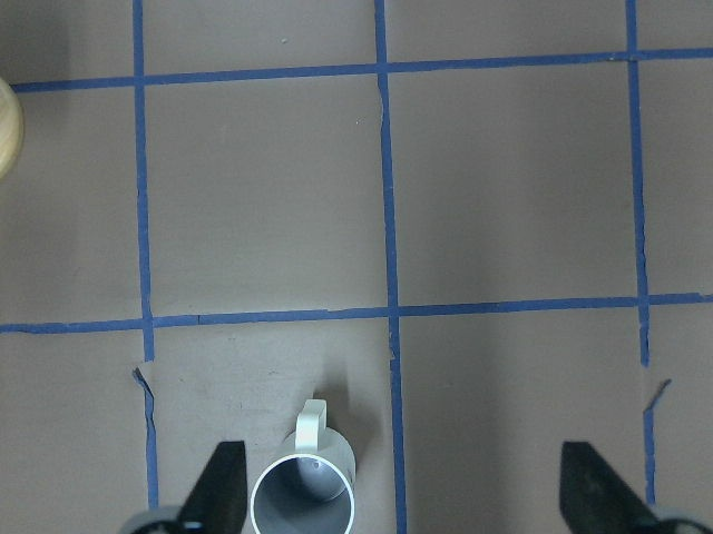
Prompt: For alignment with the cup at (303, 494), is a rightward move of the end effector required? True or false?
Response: false

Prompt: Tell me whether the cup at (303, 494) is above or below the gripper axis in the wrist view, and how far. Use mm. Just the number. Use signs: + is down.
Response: 194

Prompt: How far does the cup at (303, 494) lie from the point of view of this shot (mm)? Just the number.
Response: 492

